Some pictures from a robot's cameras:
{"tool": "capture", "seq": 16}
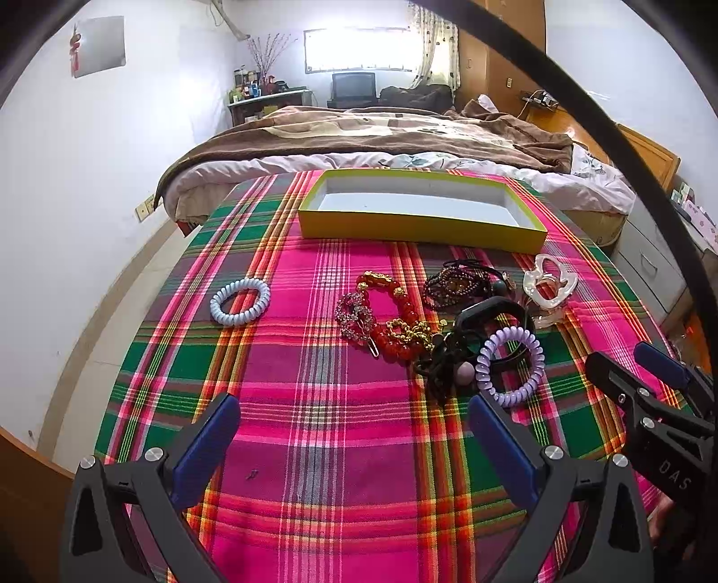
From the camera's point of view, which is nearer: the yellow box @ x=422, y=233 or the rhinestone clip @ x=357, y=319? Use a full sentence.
Of the yellow box @ x=422, y=233 and the rhinestone clip @ x=357, y=319, the lower depth value goes to the rhinestone clip.

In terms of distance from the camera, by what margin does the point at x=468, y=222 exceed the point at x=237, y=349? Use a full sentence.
How much farther the point at x=468, y=222 is than the point at x=237, y=349 from the camera: 0.060 m.

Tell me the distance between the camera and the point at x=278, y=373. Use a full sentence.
The point at x=278, y=373 appears at a camera distance of 0.179 m.

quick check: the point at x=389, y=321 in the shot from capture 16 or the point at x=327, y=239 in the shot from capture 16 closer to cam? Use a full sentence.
Of the point at x=389, y=321 in the shot from capture 16 and the point at x=327, y=239 in the shot from capture 16, nearest the camera position is the point at x=389, y=321 in the shot from capture 16.

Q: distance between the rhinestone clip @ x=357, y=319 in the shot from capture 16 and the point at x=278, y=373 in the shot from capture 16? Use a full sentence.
The estimated distance from the point at x=278, y=373 in the shot from capture 16 to the rhinestone clip @ x=357, y=319 in the shot from capture 16 is 0.067 m.

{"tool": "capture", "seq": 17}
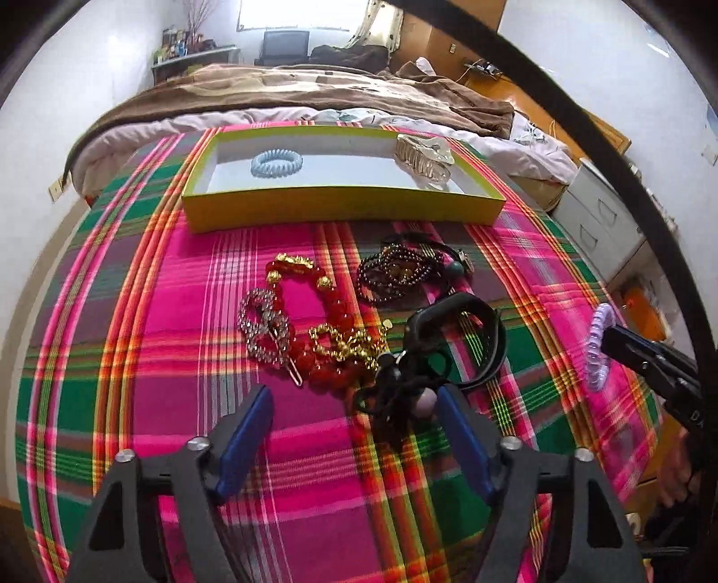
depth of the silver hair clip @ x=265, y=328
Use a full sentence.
In camera coordinates, the silver hair clip @ x=265, y=328 has a depth of 0.132 m.

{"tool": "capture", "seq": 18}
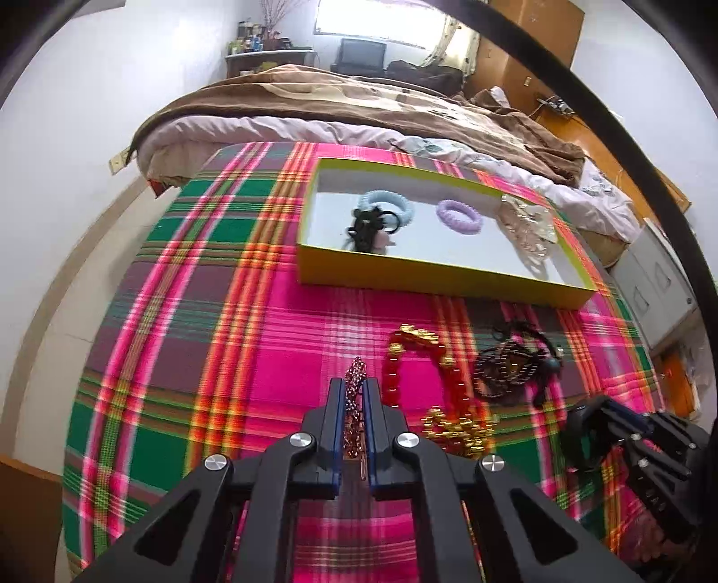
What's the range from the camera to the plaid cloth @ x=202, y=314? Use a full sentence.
Along the camera's viewing axis, the plaid cloth @ x=202, y=314 is 0.161 m out.

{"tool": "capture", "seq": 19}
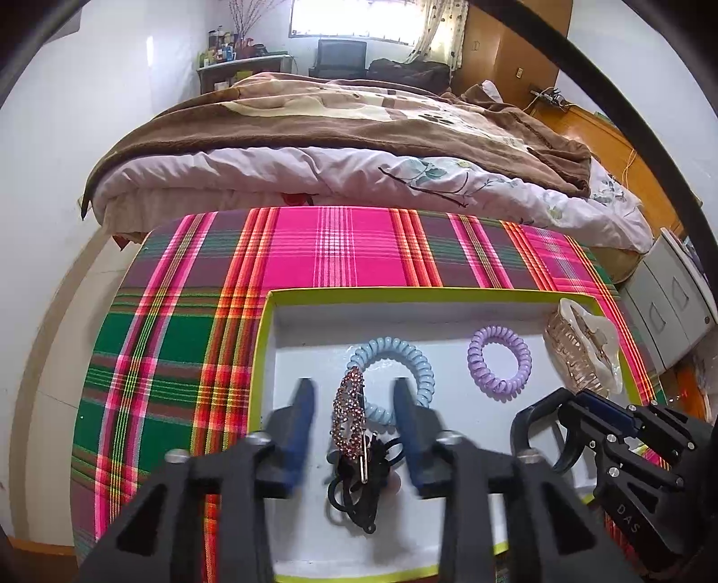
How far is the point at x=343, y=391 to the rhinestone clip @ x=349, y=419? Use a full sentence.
Between the point at x=343, y=391 and the rhinestone clip @ x=349, y=419, the distance is 0.017 m.

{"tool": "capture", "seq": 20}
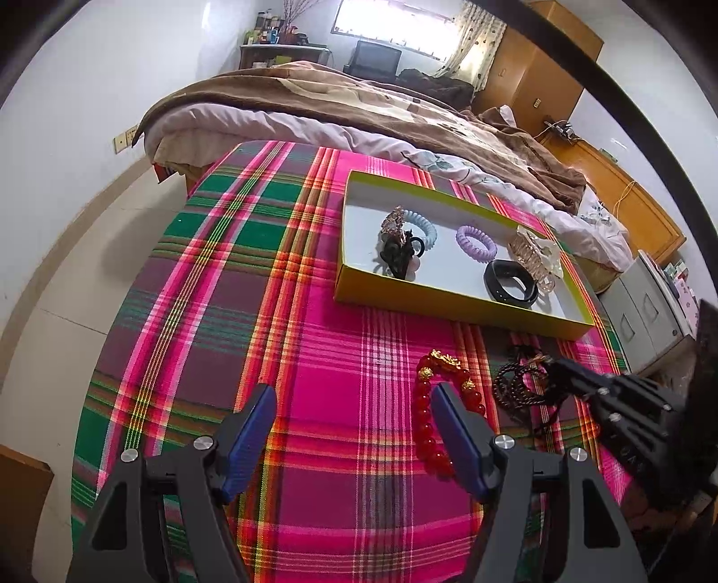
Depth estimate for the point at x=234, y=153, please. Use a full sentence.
Along the camera's viewing axis, the point at x=234, y=153 is 0.294 m out.

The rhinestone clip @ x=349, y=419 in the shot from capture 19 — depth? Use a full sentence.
The depth of the rhinestone clip @ x=349, y=419 in the shot from capture 19 is 0.121 m.

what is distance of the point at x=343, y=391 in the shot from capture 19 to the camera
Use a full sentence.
The photo places the point at x=343, y=391 in the shot from capture 19 at a depth of 0.133 m.

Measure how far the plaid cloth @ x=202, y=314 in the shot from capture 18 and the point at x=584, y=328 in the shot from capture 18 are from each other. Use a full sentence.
The distance separating the plaid cloth @ x=202, y=314 in the shot from capture 18 and the point at x=584, y=328 in the shot from capture 18 is roughly 0.336 m.

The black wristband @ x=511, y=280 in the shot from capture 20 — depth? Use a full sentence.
Seen from the camera, the black wristband @ x=511, y=280 in the shot from capture 20 lies at a depth of 0.264 m.

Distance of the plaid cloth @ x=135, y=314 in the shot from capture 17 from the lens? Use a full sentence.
From where the picture was taken, the plaid cloth @ x=135, y=314 in the shot from capture 17 is about 0.131 m away.

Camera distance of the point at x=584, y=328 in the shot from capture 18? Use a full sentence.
From the lens, the point at x=584, y=328 in the shot from capture 18 is about 0.209 m away.

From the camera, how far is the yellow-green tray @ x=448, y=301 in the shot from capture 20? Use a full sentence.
Along the camera's viewing axis, the yellow-green tray @ x=448, y=301 in the shot from capture 20 is 0.187 m out.

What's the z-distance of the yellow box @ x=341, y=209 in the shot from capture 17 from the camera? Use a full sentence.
The yellow box @ x=341, y=209 in the shot from capture 17 appears at a camera distance of 0.196 m.

